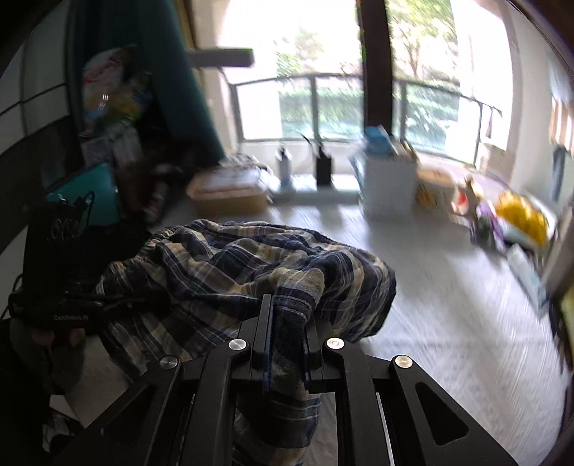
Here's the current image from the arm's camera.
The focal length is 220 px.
1. How far off is the point at (468,214) from whoever took this picture?
Around 31 centimetres.
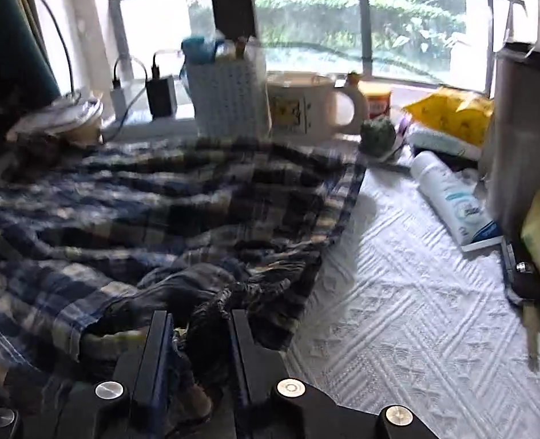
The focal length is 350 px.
2. How far off is the point at (308,46) from whoever took this picture?
Around 179 centimetres.
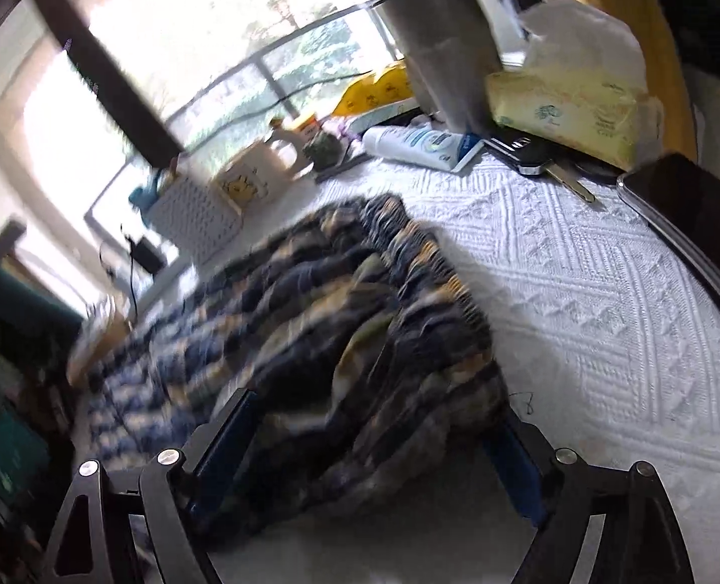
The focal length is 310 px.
3. How far off is the point at (120,176) from whoever took this picture?
Around 141 centimetres.
